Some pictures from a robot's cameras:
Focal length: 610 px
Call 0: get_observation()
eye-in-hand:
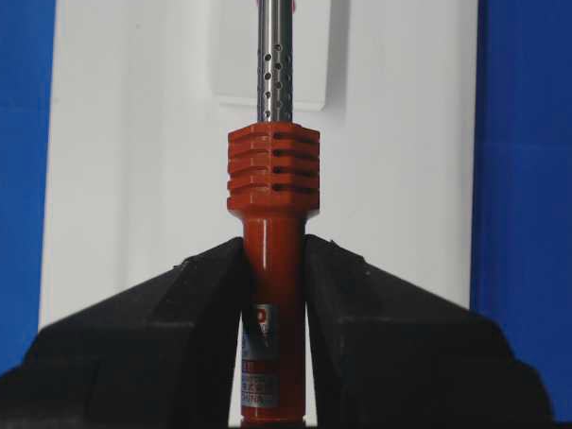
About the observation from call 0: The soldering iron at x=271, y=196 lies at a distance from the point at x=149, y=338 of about 75 mm.
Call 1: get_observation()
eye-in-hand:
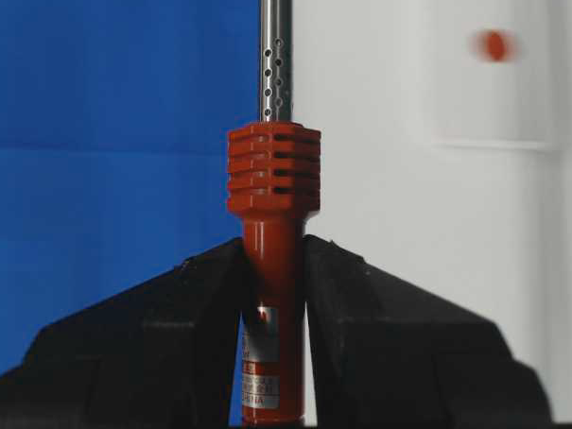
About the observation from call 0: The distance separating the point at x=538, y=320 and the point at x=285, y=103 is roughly 243 mm.
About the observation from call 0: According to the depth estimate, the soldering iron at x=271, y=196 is 150 mm from the camera.
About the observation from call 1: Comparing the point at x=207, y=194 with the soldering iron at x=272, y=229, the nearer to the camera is the soldering iron at x=272, y=229.
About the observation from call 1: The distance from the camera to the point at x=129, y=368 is 75 mm.
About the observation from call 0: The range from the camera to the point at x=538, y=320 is 338 mm.
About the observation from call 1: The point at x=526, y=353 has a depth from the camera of 311 mm.
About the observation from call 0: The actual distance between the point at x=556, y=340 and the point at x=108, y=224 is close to 249 mm.
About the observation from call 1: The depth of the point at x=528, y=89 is 327 mm.
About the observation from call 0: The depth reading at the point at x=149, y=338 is 79 mm.
